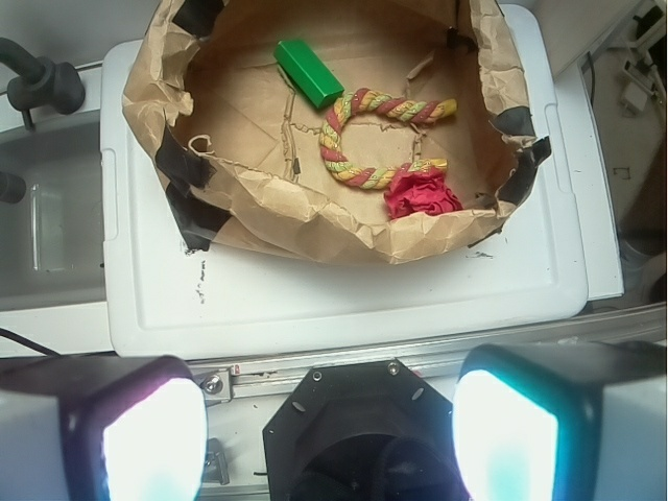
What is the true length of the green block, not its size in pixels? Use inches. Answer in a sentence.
It measures roughly 3 inches.
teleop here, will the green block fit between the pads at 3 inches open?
yes
